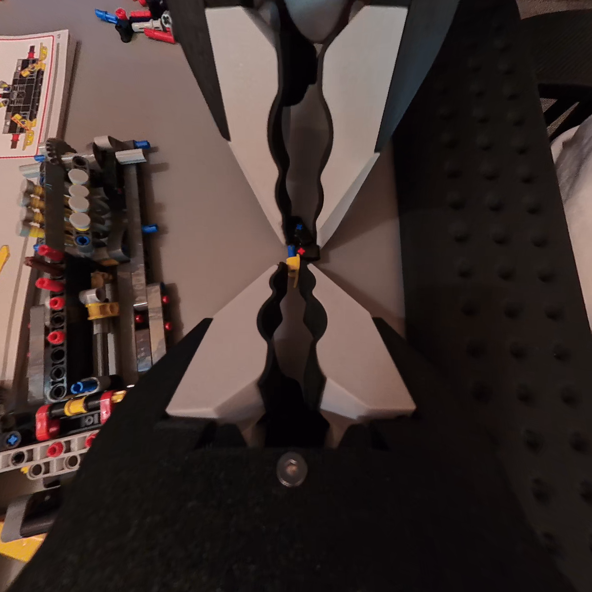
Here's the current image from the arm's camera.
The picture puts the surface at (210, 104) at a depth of 10.4 cm.
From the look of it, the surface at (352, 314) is 9.8 cm from the camera.
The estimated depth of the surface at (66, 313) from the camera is 11.7 cm.
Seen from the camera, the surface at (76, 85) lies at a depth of 18.6 cm.
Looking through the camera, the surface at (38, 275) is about 15.4 cm away.
